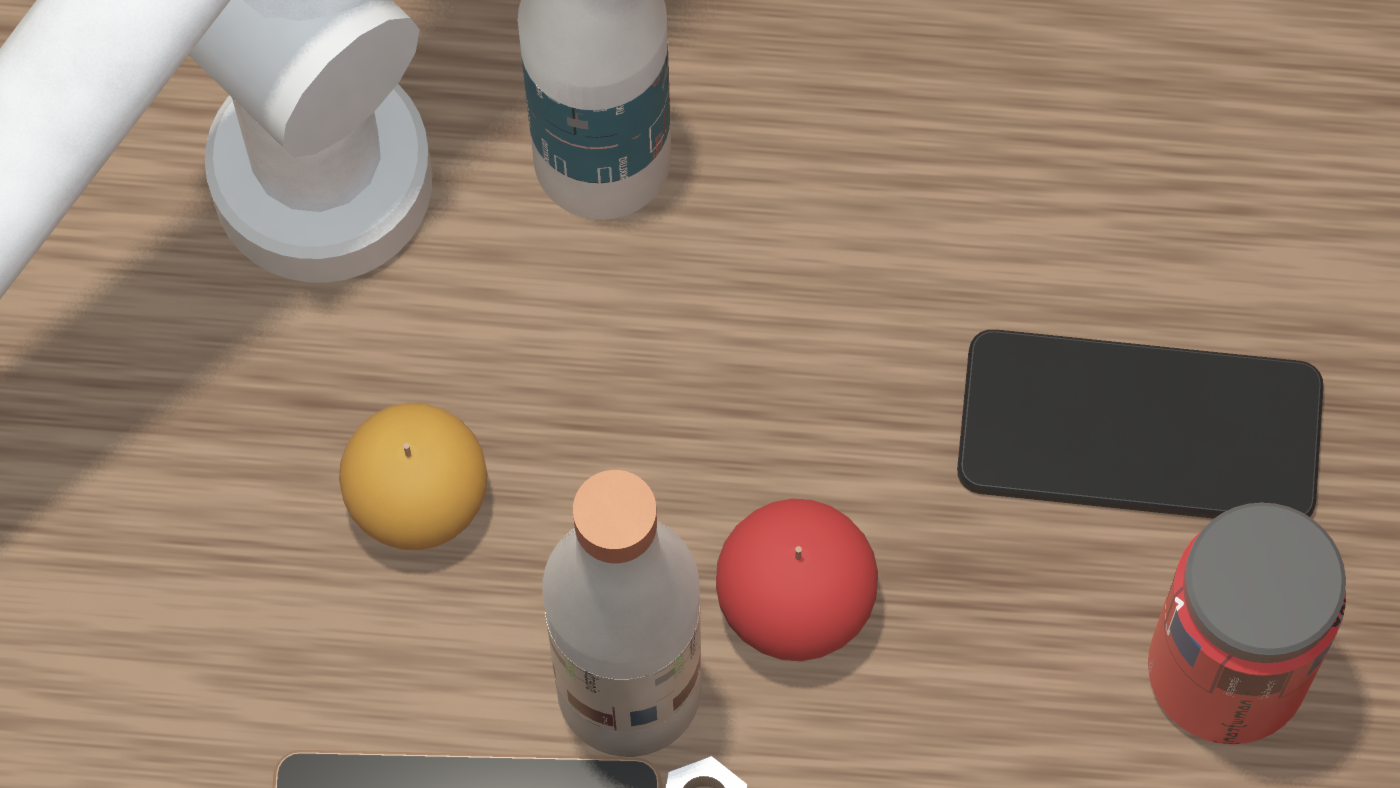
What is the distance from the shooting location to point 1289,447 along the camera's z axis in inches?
65.74

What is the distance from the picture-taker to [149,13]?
143.7 cm

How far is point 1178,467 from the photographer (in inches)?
65.63

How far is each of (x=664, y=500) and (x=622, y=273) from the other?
10.5cm

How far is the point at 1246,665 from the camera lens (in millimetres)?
1531

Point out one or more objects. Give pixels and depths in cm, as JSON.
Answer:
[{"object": "jar", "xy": [1247, 623], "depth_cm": 151.8}]

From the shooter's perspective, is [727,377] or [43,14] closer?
[43,14]

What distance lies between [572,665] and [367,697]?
0.469ft

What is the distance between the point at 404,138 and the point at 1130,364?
12.71 inches

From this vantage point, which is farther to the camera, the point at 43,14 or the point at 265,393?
the point at 265,393

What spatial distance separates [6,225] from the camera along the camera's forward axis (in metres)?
1.47

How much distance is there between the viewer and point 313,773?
5.327 feet

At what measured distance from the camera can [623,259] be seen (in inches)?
67.32

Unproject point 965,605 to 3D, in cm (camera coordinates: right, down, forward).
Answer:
(11.1, 8.8, 165.5)

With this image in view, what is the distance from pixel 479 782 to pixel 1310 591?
0.35m

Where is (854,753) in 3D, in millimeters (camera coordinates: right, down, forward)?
(64, 148, 1634)

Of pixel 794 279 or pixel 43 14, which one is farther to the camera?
pixel 794 279

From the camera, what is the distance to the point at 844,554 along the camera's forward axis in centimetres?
160.4
